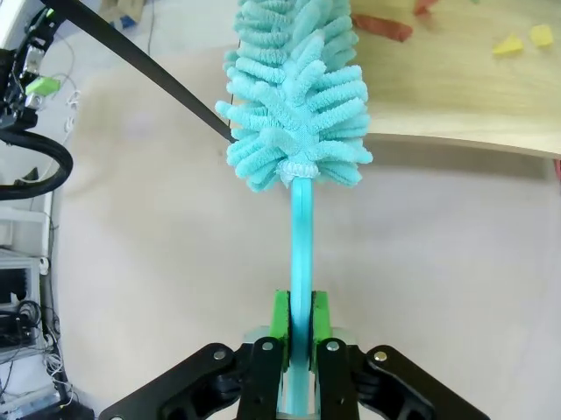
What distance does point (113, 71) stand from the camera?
47.4 cm

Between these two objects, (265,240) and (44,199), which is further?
(44,199)

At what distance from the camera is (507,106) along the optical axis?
0.185 meters

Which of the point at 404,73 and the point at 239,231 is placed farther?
the point at 239,231

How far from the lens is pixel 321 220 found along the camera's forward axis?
374 mm

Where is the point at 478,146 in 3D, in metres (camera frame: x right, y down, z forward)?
(0.145, -0.051, 0.195)

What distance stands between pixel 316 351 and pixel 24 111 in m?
0.322

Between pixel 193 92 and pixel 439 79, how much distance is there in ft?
1.130

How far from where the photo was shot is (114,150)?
45.5cm

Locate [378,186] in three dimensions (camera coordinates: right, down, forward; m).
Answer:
(0.117, -0.035, 0.361)

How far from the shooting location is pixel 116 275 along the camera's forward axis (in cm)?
43.7

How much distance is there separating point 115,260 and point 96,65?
5.846 feet

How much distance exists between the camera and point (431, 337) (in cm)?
33.3

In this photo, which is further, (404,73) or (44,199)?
(44,199)

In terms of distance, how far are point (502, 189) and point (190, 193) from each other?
407 mm

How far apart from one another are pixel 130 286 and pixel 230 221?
7.54 inches

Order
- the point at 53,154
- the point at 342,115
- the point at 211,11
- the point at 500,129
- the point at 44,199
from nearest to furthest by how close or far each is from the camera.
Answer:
1. the point at 342,115
2. the point at 500,129
3. the point at 53,154
4. the point at 211,11
5. the point at 44,199

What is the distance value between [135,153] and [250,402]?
0.448 metres

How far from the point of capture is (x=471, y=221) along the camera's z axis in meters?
0.332

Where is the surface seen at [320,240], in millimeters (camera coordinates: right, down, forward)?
(48, 28, 373)

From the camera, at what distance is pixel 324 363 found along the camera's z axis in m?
0.094

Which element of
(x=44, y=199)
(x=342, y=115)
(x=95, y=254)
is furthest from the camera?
(x=44, y=199)

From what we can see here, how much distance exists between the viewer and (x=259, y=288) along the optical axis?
1.263ft
